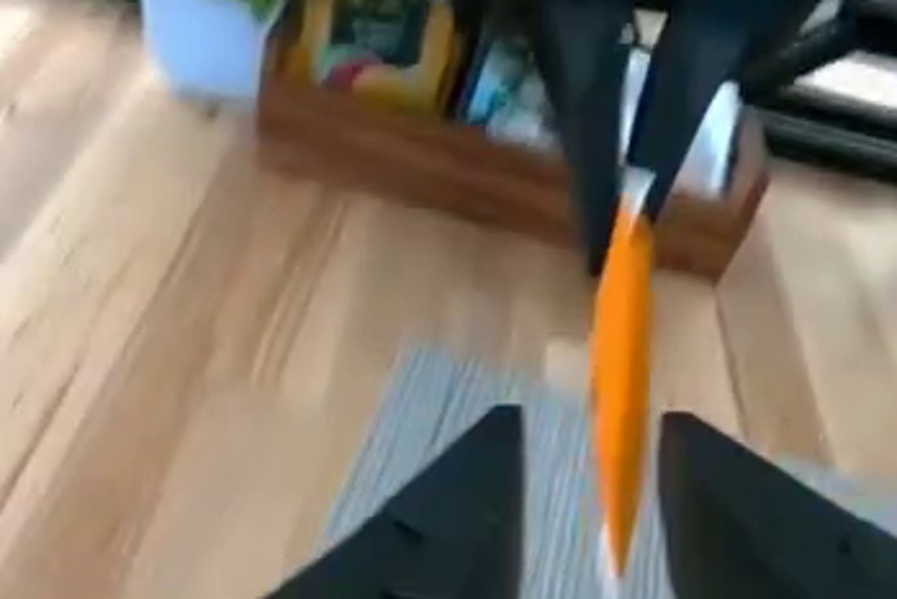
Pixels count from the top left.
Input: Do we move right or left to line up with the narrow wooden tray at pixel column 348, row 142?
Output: left
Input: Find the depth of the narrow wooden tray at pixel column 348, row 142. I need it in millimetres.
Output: 396 millimetres
